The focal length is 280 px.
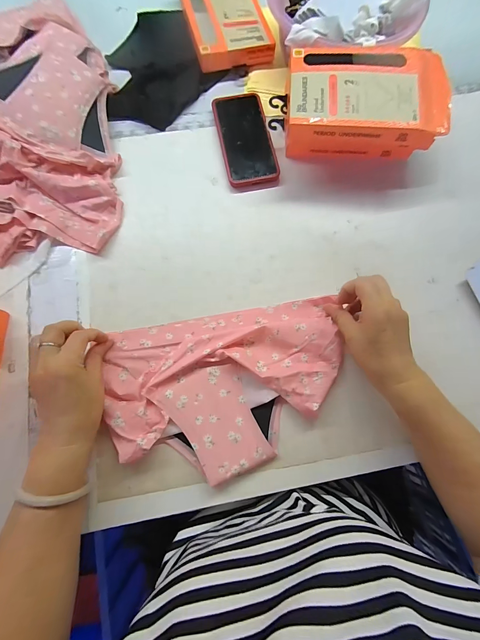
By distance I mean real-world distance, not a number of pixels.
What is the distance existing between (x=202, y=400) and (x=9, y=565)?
0.741ft

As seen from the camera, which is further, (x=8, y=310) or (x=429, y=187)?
(x=429, y=187)

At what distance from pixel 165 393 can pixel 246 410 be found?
103 mm

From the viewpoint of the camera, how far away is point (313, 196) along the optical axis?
0.429 meters

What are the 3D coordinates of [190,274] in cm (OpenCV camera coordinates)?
(-7.0, -6.5, 39.5)

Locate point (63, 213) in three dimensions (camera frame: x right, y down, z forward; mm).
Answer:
(-258, -156, 411)

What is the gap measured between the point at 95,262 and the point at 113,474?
0.280 meters

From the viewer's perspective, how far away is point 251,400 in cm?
35.1

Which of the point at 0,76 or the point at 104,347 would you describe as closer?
the point at 104,347

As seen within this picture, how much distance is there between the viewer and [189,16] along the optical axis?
0.476 m

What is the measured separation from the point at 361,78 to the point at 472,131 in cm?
25.1

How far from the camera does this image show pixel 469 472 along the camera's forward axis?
0.884 ft

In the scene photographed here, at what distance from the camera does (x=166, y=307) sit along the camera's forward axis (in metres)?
0.386

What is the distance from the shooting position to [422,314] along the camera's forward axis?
1.301 feet

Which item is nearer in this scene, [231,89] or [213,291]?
[213,291]

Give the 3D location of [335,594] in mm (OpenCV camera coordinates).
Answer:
(66, 190, 194)

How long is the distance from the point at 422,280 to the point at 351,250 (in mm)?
109

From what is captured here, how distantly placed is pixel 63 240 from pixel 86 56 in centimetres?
29.0

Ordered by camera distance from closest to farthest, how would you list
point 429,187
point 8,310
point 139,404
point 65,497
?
point 65,497 < point 139,404 < point 8,310 < point 429,187

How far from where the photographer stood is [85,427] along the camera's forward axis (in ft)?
0.985

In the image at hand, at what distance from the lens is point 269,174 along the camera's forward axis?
1.407 ft

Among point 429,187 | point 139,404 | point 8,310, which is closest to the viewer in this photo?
point 139,404

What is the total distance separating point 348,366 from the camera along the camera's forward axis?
370 mm
